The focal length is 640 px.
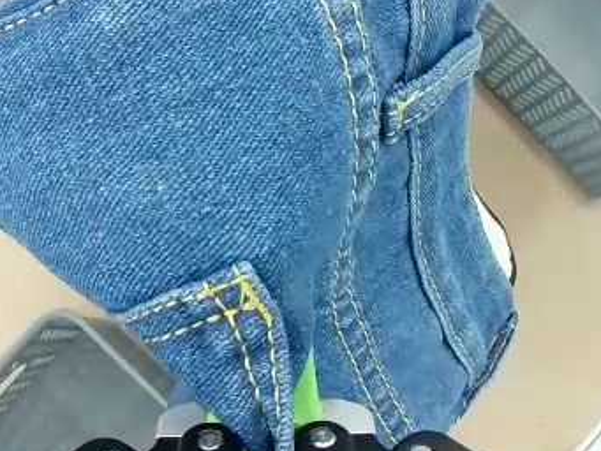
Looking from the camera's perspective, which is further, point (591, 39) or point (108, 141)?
point (591, 39)

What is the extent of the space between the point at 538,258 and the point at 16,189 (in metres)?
0.565

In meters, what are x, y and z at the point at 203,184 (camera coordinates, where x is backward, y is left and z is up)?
(-0.098, 0.015, 0.006)

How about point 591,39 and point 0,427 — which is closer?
point 0,427

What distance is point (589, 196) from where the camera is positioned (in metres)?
0.596

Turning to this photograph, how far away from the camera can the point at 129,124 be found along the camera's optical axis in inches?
3.68

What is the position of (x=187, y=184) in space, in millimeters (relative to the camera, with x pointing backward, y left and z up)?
(-98, 18, 6)

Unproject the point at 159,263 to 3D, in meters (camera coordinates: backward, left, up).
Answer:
(-0.102, 0.023, -0.006)

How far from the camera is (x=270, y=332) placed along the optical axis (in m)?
0.105

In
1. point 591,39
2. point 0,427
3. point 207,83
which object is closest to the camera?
point 207,83

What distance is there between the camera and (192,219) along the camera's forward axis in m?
0.100

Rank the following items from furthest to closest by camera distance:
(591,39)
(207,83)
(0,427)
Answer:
(591,39)
(0,427)
(207,83)

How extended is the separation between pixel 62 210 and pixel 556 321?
1.880 feet

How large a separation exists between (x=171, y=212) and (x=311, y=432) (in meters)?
0.045

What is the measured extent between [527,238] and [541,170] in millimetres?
69

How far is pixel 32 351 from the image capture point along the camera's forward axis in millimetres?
449

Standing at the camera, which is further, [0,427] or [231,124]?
[0,427]

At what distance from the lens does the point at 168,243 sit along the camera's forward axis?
101mm

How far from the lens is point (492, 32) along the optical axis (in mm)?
505

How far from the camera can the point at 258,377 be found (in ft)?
0.350

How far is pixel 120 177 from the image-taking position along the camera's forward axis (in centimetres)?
9.6
